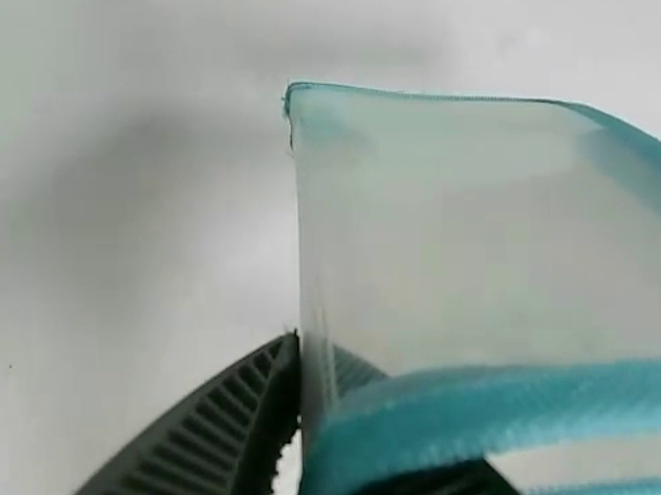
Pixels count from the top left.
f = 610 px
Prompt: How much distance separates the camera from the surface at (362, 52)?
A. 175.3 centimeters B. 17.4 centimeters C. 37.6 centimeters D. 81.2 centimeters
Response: C

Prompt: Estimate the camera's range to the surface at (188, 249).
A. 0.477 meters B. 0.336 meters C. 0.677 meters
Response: B

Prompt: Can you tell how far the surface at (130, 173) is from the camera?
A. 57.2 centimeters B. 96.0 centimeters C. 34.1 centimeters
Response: C

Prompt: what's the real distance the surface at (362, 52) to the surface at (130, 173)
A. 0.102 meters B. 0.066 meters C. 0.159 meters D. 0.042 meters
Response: C

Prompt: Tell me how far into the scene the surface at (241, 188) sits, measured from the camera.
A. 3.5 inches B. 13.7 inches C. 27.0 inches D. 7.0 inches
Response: B

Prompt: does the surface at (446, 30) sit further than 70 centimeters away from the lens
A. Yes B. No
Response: B

